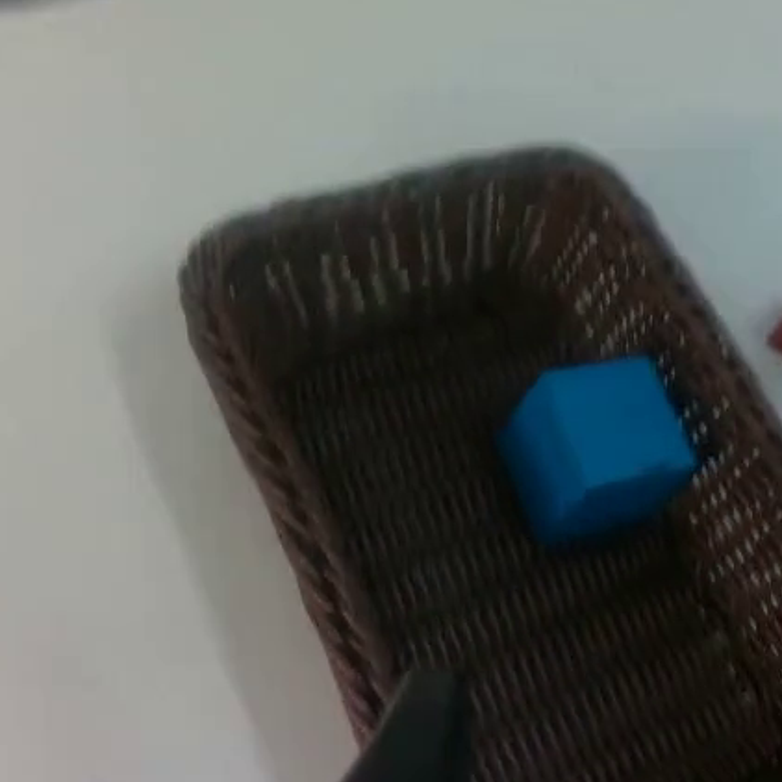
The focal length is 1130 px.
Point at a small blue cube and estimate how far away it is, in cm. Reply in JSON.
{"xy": [597, 451], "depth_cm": 41.5}
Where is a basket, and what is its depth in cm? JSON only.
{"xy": [708, 681], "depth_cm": 44.1}
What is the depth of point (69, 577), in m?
0.420
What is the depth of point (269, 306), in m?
0.448
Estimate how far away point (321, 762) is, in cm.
40.5
